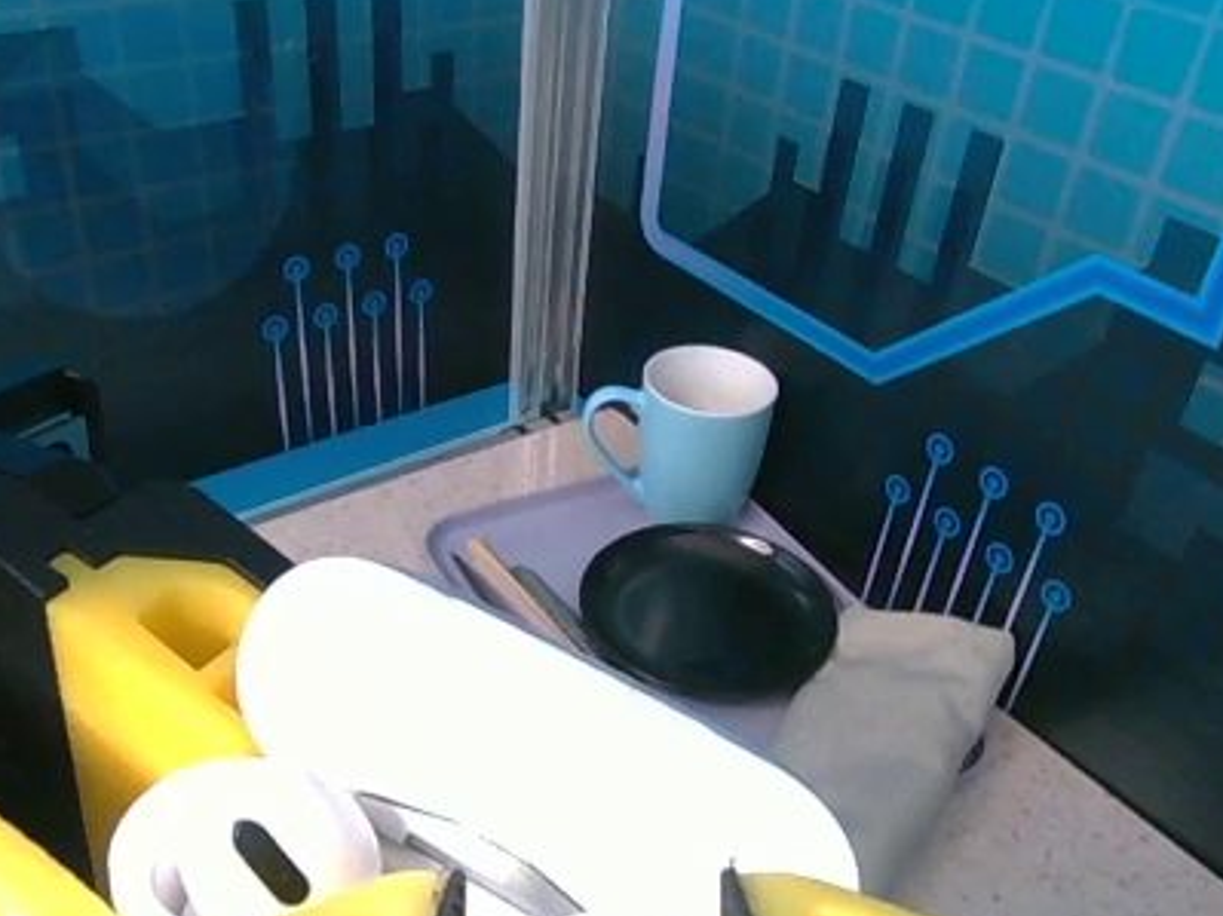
Input: Is the measured width of the black plate at (703, 611) below 240mm? Format: JSON
Output: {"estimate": true}
Input: To bring the black plate at (703, 611) over to the pale blue mug, does the robot need to move it down or up in the image? Format: JSON
Output: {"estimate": "up"}
Input: Seen from the wrist camera, is moving the tray at (553, 534) toward the cloth at (881, 733) a move to the right or to the left? Format: JSON
Output: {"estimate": "right"}
Input: Answer up or down. In the frame, which way is the tray at (553, 534) from the cloth at (881, 733)? Format: JSON
Output: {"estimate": "up"}
